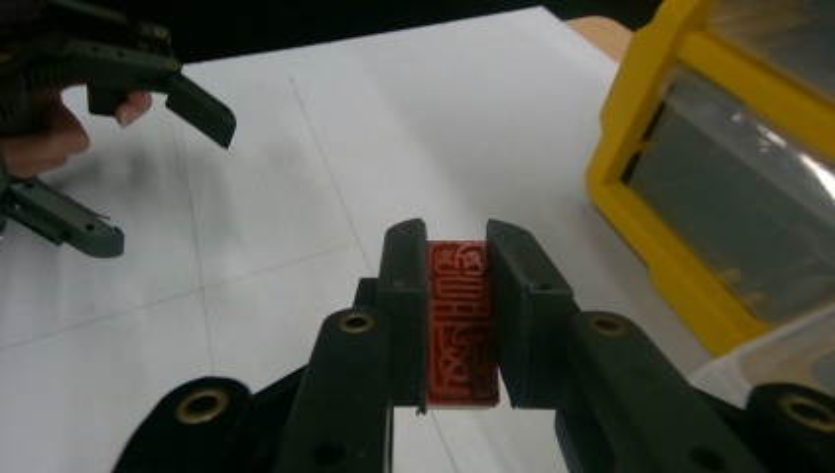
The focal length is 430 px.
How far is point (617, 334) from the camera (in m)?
0.07
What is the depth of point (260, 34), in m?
0.45
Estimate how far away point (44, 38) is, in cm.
19.7
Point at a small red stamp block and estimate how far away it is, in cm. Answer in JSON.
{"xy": [461, 347], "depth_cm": 8.9}
